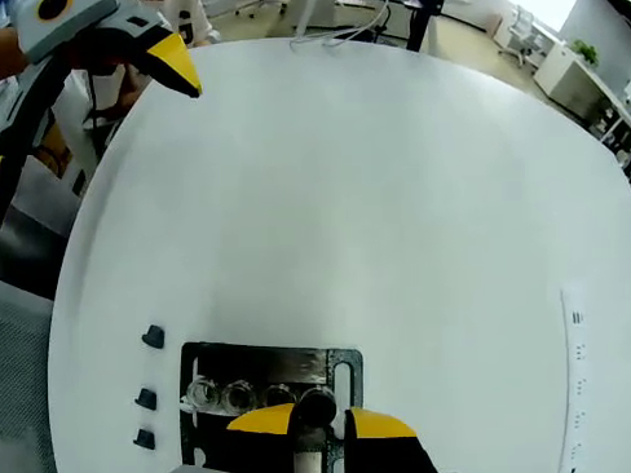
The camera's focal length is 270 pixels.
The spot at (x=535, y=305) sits 8.4 inches from the camera.
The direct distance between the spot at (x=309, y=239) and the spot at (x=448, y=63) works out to 18.5 inches.
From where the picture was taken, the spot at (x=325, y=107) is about 12.1 inches away.
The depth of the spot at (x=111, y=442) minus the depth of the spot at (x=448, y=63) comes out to -10.8 inches.
